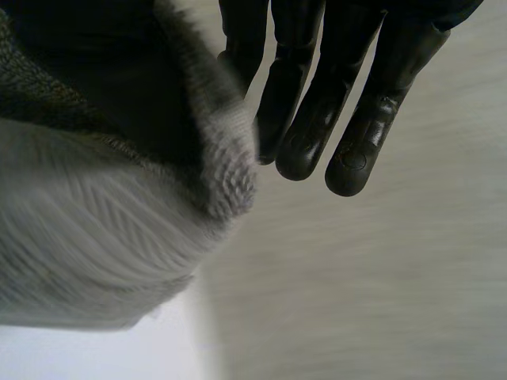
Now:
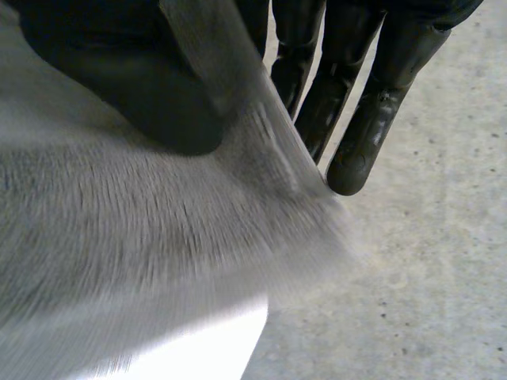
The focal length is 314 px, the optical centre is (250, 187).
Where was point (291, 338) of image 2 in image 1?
out of view
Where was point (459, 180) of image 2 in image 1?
[357, 246]
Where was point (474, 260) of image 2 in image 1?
[387, 314]
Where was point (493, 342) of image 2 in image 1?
out of view
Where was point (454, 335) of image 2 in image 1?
out of view
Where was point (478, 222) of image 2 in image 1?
[380, 279]
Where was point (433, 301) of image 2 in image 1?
[364, 357]
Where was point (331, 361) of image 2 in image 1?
out of view
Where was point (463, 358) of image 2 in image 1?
out of view
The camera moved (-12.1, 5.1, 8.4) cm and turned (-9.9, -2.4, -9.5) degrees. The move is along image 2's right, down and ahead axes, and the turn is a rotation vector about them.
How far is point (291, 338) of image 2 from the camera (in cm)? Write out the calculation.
Match in image 1: out of view, so can't triangulate
Depth ≈ 61.7 cm
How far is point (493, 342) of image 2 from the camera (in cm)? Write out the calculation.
Match in image 1: out of view, so can't triangulate
Depth ≈ 49.9 cm
